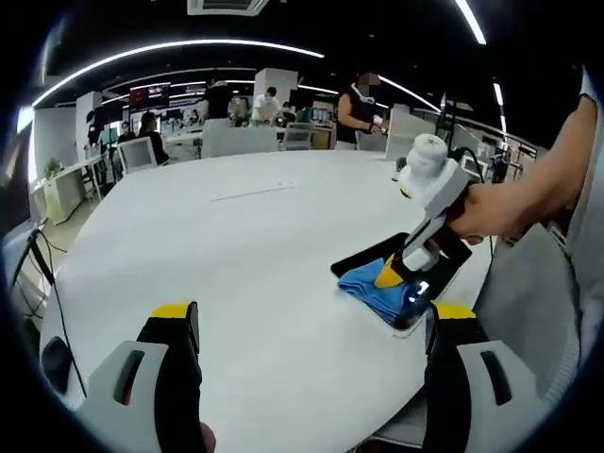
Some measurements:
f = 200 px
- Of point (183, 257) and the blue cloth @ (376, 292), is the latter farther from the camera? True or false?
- false
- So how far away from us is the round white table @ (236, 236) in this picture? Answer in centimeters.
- approximately 38.2 cm
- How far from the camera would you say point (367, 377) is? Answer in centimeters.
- approximately 16.5 cm
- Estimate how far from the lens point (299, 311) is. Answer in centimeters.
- approximately 24.4 cm
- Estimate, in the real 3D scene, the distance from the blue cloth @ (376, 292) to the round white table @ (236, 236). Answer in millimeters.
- approximately 279 mm
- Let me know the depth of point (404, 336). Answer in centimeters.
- approximately 20.9 cm
